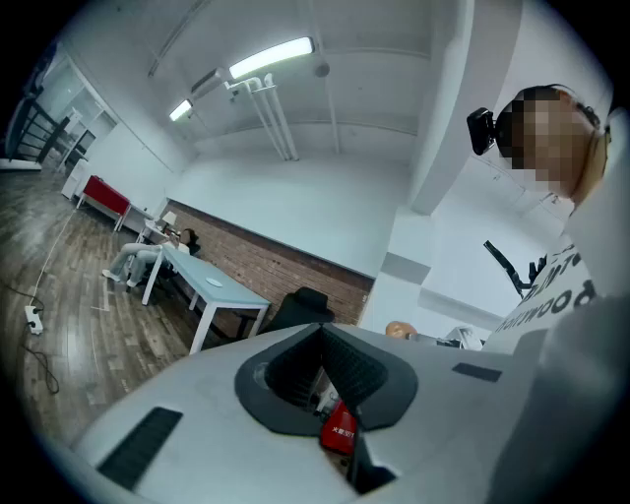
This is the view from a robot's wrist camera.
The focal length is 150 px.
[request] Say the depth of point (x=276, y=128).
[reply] I'd estimate 1.69 m.
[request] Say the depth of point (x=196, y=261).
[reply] I'd estimate 1.50 m.
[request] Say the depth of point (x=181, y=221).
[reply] I'd estimate 2.53 m.
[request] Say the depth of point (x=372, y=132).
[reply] I'd estimate 1.57 m.
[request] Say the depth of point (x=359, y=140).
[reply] I'd estimate 1.76 m.
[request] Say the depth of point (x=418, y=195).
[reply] I'd estimate 1.11 m.
